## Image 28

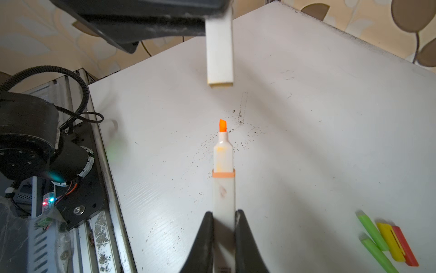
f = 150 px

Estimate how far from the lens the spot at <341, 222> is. 227 mm from the camera.
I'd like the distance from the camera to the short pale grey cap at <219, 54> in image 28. I'd say 73 mm.
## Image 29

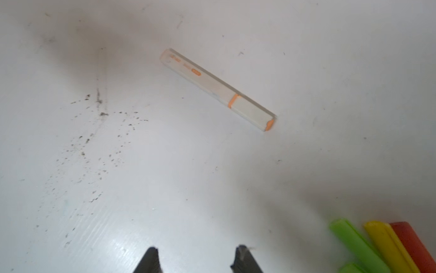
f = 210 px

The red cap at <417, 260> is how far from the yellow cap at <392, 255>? 14 mm or so.
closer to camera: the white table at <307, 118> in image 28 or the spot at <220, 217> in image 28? The spot at <220, 217> in image 28 is closest.
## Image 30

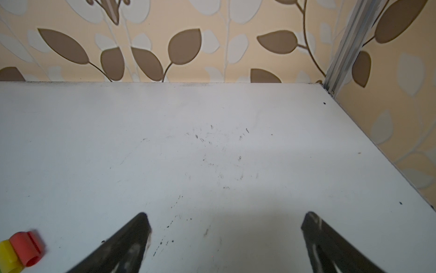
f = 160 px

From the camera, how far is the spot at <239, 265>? Somewhere near 163 mm.
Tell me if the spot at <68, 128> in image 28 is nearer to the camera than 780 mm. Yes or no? yes
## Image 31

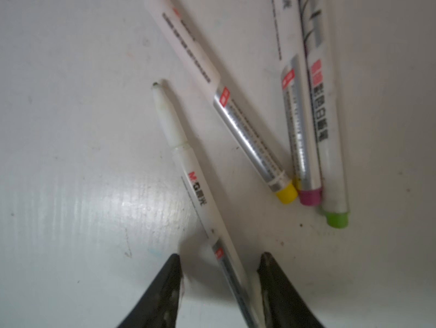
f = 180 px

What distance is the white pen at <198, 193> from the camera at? About 87 mm from the camera.
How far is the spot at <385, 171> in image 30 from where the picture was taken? About 227 mm from the camera.
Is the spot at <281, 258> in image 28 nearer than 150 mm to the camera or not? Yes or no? no
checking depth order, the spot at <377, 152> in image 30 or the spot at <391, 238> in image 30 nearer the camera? The spot at <391, 238> in image 30, I think.
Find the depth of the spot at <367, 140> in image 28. The spot at <367, 140> in image 28 sits about 288 mm away.
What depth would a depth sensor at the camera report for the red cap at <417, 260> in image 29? The camera is 155 mm from the red cap at <417, 260> in image 29.
